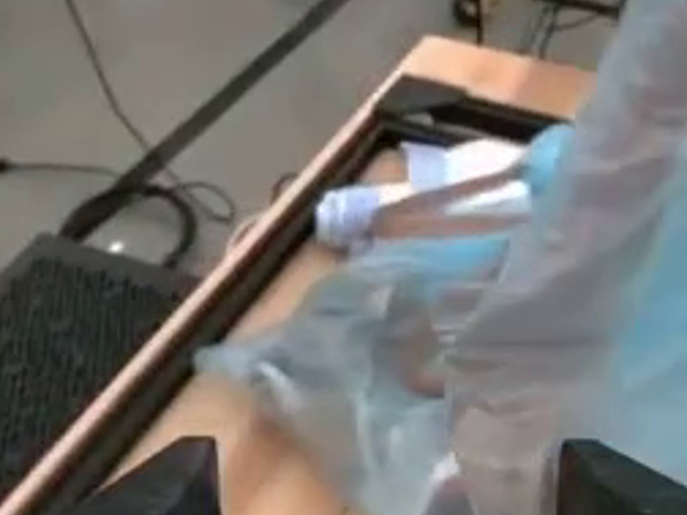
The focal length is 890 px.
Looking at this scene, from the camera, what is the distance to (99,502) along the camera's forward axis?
0.082 metres

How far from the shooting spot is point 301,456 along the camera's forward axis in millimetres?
510

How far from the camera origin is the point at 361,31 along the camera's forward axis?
2.686 meters

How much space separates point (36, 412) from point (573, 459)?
82.5 centimetres

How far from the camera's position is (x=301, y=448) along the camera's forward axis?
20.19 inches

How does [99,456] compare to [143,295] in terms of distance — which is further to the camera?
[143,295]

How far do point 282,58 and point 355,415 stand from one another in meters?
2.244

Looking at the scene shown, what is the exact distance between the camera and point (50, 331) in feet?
3.064

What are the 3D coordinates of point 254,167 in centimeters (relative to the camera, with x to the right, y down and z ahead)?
(-21.8, -21.7, 218.6)

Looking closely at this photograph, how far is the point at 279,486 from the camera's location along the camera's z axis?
1.619 feet

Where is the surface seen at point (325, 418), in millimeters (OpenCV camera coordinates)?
(-9, 85, 460)

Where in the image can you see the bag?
(492, 472)

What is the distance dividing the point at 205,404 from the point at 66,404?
14.57 inches

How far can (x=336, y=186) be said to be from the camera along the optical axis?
26.68 inches

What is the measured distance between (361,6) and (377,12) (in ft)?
0.216

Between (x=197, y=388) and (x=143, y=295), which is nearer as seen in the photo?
(x=197, y=388)

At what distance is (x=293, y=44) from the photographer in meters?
2.634
